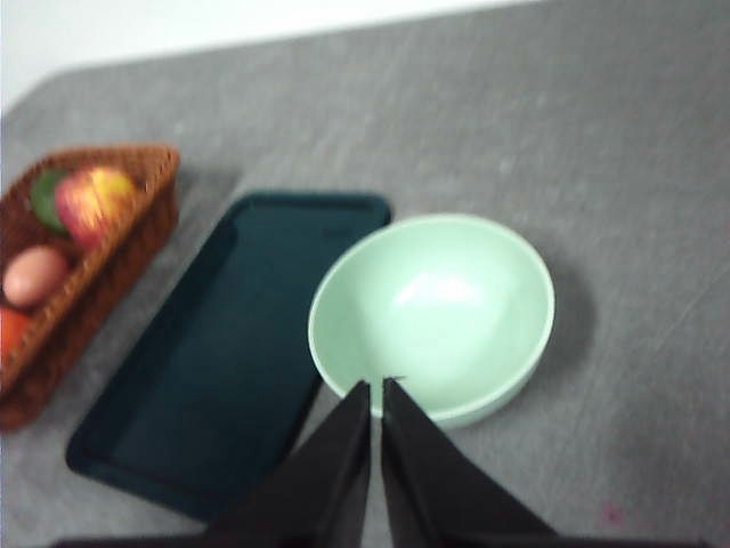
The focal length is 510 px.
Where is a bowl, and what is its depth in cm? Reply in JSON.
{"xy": [439, 303], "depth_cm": 35.7}
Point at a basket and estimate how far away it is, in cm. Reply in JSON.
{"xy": [64, 324], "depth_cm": 38.9}
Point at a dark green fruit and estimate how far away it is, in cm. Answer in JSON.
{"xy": [43, 185], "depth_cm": 48.6}
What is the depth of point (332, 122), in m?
0.530
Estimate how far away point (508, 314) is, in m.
0.325
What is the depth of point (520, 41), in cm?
52.5
